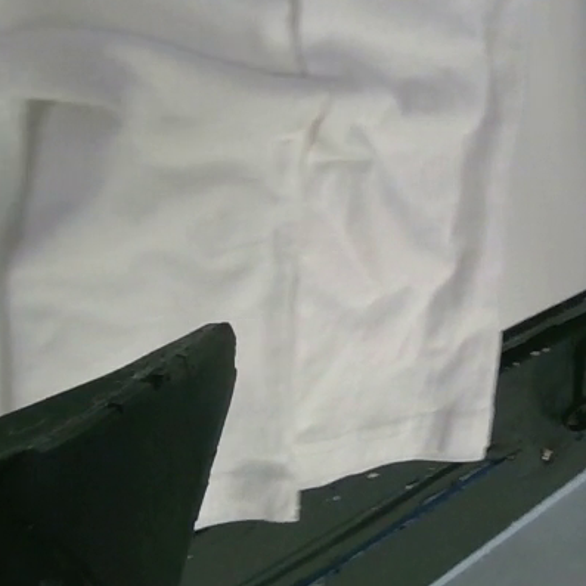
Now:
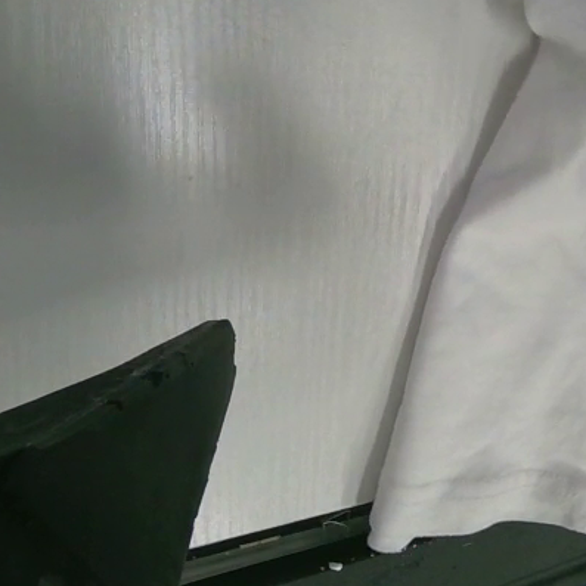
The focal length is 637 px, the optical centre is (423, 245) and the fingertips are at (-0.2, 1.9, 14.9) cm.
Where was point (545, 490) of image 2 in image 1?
[239, 490]
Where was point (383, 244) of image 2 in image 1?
out of view
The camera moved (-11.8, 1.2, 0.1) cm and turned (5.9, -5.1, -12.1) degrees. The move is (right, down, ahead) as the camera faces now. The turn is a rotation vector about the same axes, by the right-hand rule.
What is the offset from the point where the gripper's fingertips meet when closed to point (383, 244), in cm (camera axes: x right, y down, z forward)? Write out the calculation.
Match in image 1: out of view, so can't triangulate
Depth ≈ 20.0 cm
Right of the camera = (x − centre x) × depth ÷ focal length = (383 − 423) × 20.0 ÷ 637 = -1.3 cm
Down from the camera = (y − centre y) × depth ÷ focal length = (244 − 245) × 20.0 ÷ 637 = 0.0 cm
From the fingertips = (right, down, depth) − fingertips = (-1.3, 0.0, 20.0) − (-0.2, 1.9, 14.9) = (-1.1, -1.9, 5.1) cm
Between the fingers? no
